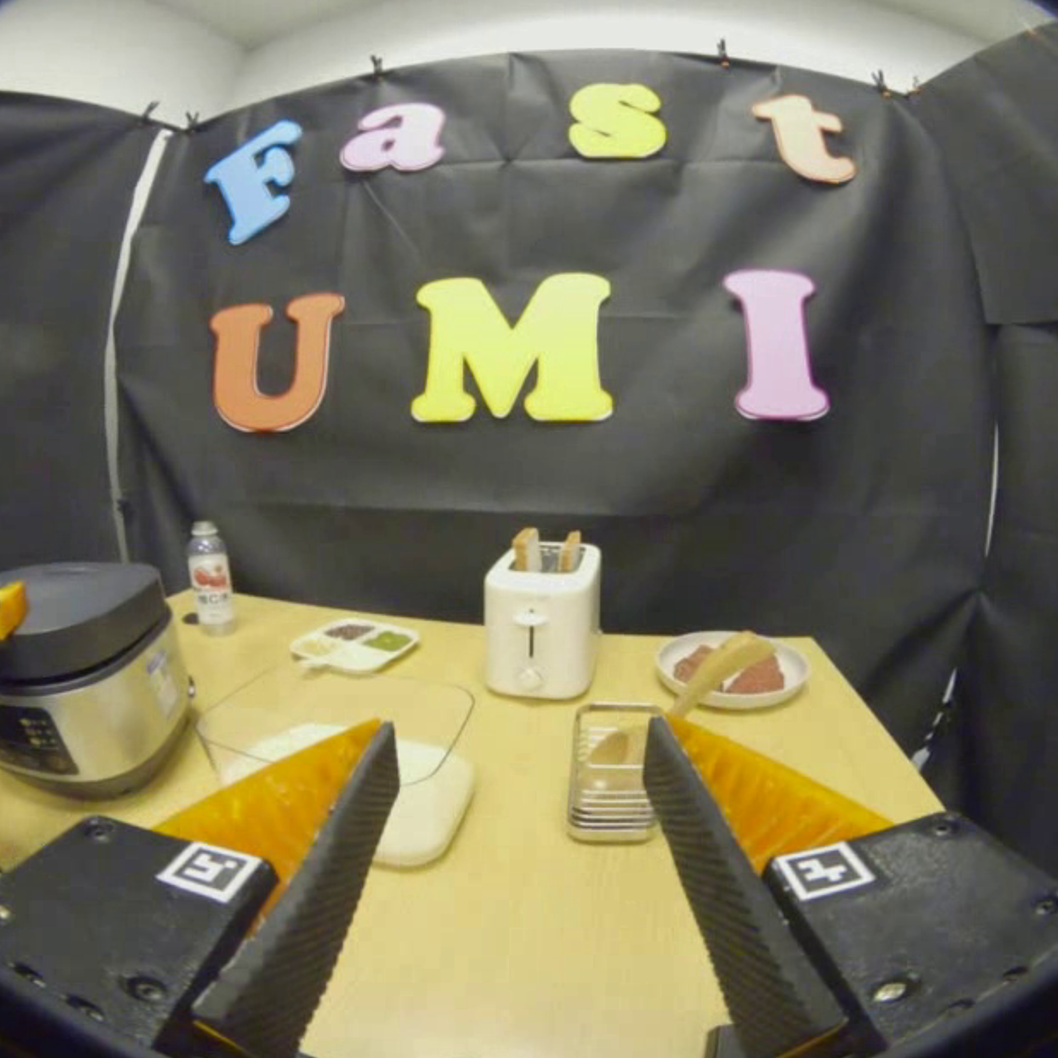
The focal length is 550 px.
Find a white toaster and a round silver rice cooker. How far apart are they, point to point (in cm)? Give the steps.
White toaster: pixel (544, 602), depth ≈ 60.6 cm
Round silver rice cooker: pixel (71, 697), depth ≈ 30.1 cm
Offset in the image plane ≈ 38.0 cm
Depth offset = 60.6 - 30.1 = 30.5 cm
Straight-line distance = sqrt(offset in the image plane^2 + depth offset^2) = sqrt(38.0^2 + 30.5^2) = 48.7 cm
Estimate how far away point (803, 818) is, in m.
0.085
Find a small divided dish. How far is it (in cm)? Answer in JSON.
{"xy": [352, 645], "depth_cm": 76.7}
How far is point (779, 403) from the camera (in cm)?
83.5
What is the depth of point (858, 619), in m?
0.854
